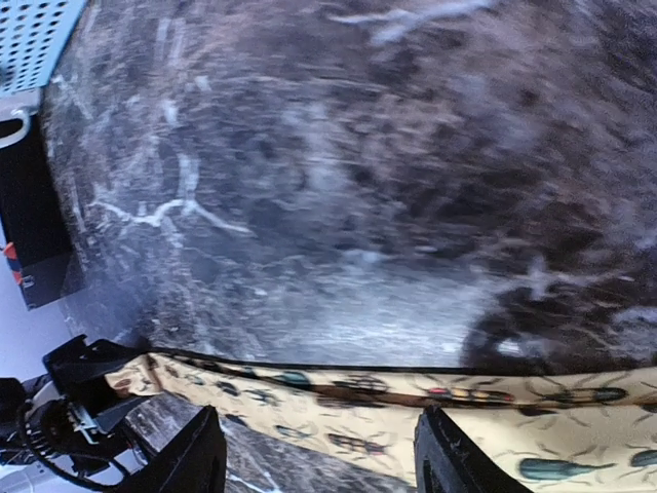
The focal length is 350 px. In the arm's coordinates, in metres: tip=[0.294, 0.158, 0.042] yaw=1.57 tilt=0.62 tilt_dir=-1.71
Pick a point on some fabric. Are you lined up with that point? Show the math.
Fabric: at (569, 431)
Spot straight below the gripper: (380, 358)
Error right in the image ≈ 0.071 m
Error up in the image ≈ 0.002 m
Image right, in the arm's axes = (cos(yaw), sin(yaw)) = (cos(1.57), sin(1.57)) = (0.001, 1.000)
Image up, in the arm's axes = (-sin(yaw), cos(yaw)) = (-1.000, 0.001)
Move = error right × image right + error up × image up = 0.071 × (0.001, 1.000) + 0.002 × (-1.000, 0.001) = (-0.002, 0.071) m
Goal = tip + move = (0.294, 0.158) + (-0.002, 0.071) = (0.292, 0.229) m
Distance to move = √((-0.002)² + 0.071²) = 0.071 m
Lined up (within 0.02 m)? 0.071 ≥ 0.02, so no
